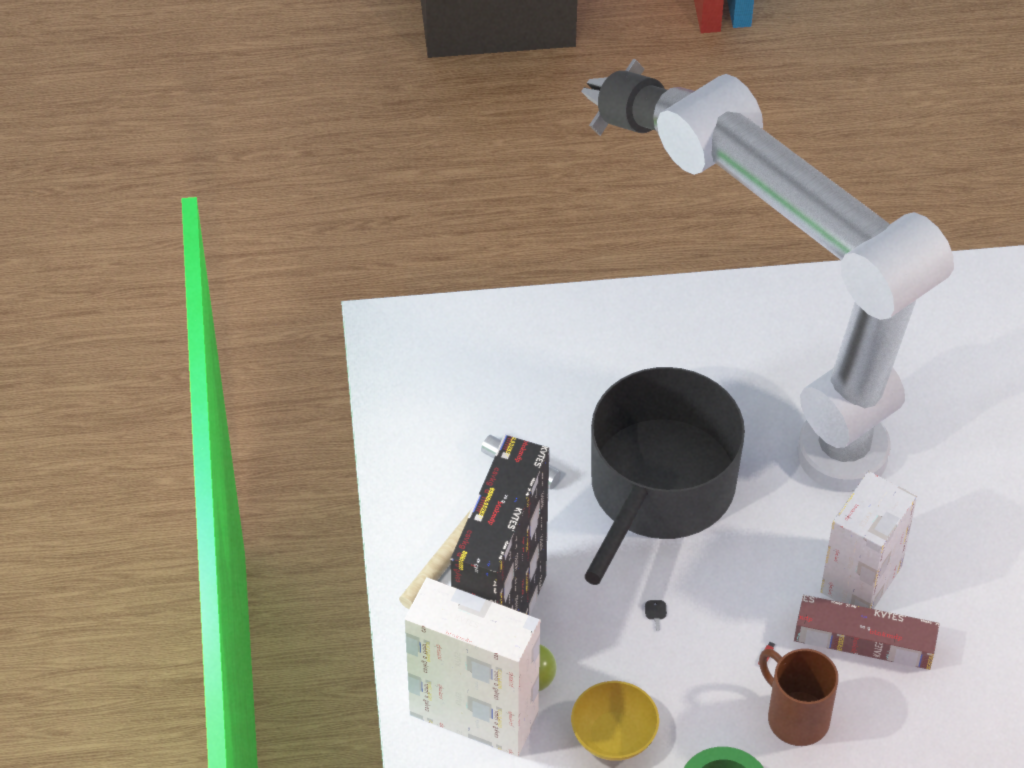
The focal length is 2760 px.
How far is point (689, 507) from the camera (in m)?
3.571
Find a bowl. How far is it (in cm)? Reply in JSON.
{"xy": [615, 720], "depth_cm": 346.1}
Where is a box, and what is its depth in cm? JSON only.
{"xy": [868, 542], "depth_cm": 343.2}
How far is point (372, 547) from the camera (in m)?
3.618
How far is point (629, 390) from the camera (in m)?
3.667
